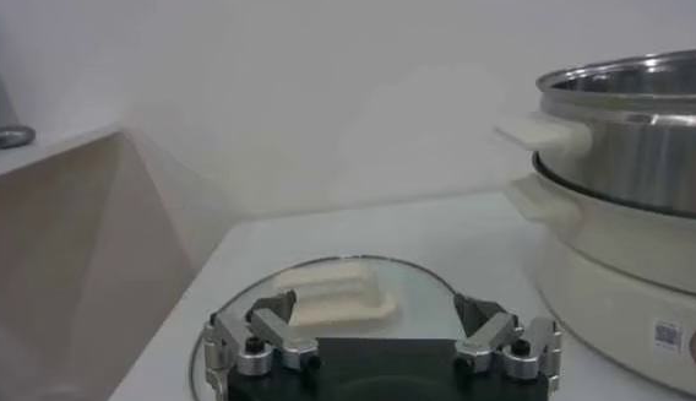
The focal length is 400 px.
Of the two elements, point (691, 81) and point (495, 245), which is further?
point (495, 245)

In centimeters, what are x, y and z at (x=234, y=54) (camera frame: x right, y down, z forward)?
(-18.0, -23.2, 64.7)

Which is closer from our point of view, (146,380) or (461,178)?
(146,380)

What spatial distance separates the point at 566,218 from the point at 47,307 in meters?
0.97

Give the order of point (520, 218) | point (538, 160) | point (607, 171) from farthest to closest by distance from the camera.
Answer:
1. point (520, 218)
2. point (538, 160)
3. point (607, 171)

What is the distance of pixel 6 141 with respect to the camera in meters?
0.55

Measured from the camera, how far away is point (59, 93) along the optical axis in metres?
0.69

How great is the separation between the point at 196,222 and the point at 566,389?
25.39 inches

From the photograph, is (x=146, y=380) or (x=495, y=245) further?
(x=495, y=245)

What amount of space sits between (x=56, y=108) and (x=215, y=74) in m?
0.28

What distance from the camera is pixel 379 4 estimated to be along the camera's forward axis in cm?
60.8

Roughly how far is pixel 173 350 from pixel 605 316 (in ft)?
1.39

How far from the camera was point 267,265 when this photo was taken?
579 millimetres

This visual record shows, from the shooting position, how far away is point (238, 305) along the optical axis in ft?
1.62

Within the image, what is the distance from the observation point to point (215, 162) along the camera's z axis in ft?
2.34

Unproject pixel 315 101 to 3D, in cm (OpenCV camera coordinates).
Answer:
(-5.3, -16.3, 66.6)

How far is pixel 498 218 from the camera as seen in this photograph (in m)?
0.59

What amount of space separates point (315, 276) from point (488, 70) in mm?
447

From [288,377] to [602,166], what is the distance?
25.6 centimetres

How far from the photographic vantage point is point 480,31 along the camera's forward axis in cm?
61.2

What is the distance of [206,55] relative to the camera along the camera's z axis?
65.0cm

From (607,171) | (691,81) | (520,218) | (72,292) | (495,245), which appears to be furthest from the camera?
(72,292)

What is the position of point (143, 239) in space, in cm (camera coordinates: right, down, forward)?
(-38.7, 7.5, 77.5)
